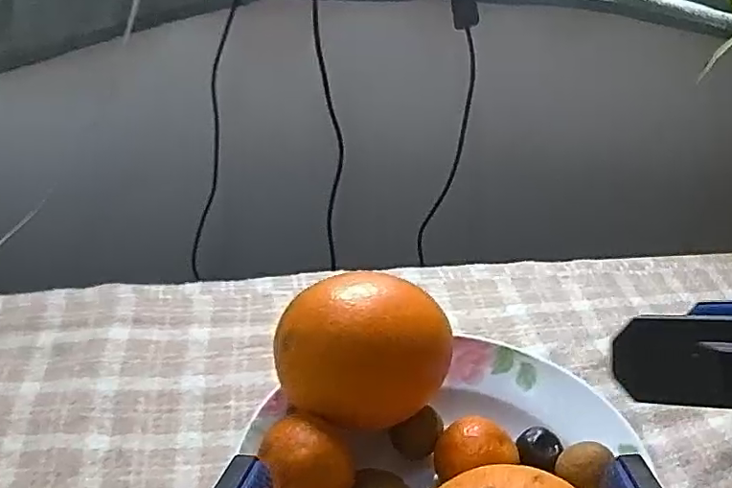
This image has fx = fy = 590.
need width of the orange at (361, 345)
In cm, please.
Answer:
7 cm
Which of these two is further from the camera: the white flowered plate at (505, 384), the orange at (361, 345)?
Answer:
the white flowered plate
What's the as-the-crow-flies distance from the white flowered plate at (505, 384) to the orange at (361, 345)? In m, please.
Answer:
0.10 m
